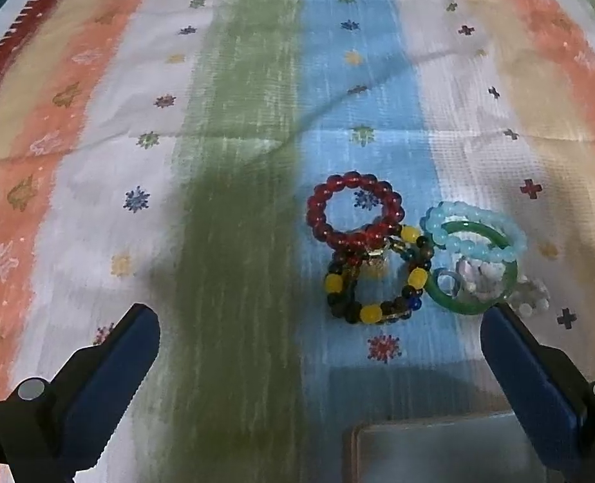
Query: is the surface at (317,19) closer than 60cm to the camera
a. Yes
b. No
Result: a
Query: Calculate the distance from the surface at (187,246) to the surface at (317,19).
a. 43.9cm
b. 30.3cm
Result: b
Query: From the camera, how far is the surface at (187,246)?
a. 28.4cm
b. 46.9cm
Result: a
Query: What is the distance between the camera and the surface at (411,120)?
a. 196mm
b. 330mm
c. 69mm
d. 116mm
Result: b
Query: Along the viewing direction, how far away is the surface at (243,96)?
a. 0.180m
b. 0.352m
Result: b
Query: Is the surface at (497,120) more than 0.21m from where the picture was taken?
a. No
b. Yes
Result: b
